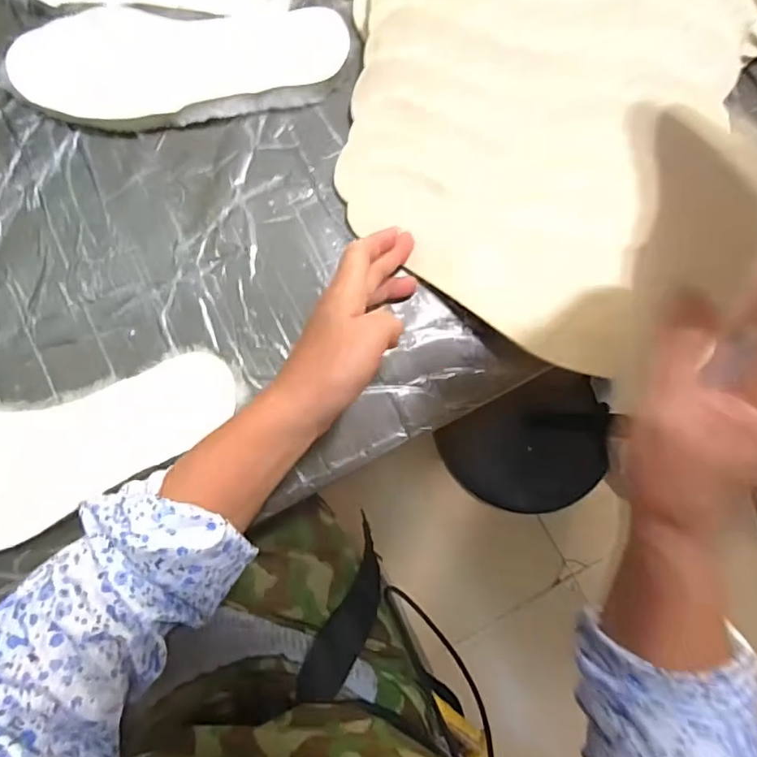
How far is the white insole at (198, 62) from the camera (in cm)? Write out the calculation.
Edge pixels: (3, 68), (342, 68)
Physical size ≈ 26.3 cm
Size in the image = 342 − 3 = 339 px
Focal length ≈ 520 px
Distance = focal length × physical size / size in the image = 520 × 26.3 / 339 = 40.3 cm
